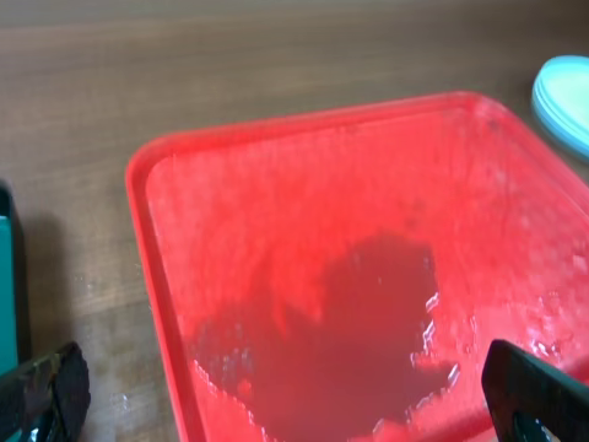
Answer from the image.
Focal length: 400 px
<question>Give the depth of point (334, 82) relative to the camera.
1) 29.9 inches 2) 18.1 inches</question>
<answer>2</answer>
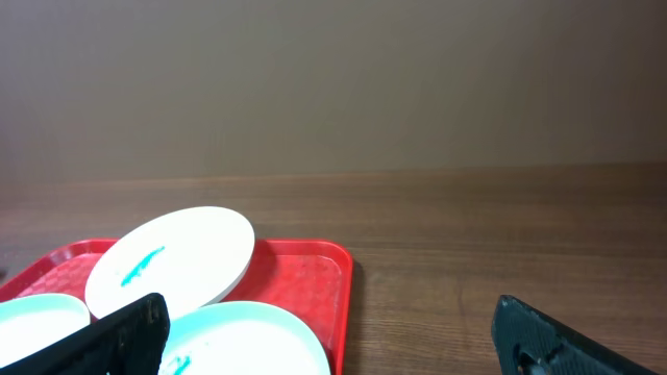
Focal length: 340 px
<question>Give the depth of point (619, 282) relative to the camera.
1) 6.2 inches 2) 13.1 inches 3) 58.2 inches 4) 27.6 inches</question>
<answer>2</answer>
